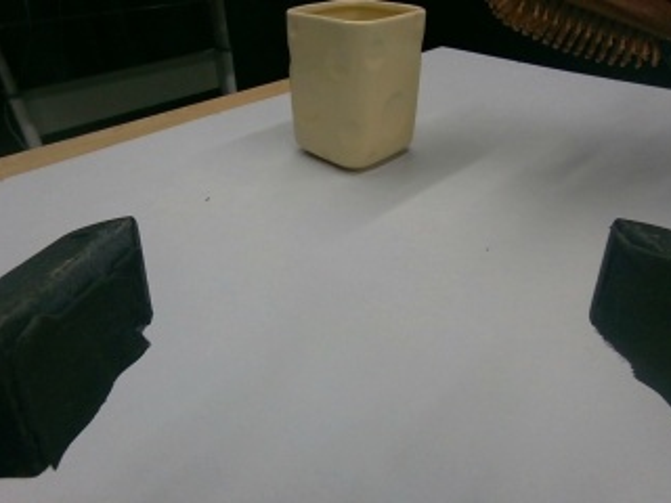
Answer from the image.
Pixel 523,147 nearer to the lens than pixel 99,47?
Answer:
Yes.
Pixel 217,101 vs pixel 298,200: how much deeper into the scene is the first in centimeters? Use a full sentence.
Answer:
Along the optical axis, pixel 217,101 lies beyond pixel 298,200 by 23.3 centimeters.
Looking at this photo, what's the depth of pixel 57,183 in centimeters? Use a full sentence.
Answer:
Pixel 57,183 appears at a camera distance of 35.6 centimeters.
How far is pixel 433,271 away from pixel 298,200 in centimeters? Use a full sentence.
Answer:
The distance of pixel 433,271 from pixel 298,200 is about 11.8 centimeters.
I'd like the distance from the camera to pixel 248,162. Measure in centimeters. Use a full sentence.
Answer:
The estimated depth of pixel 248,162 from the camera is 38.4 centimeters.
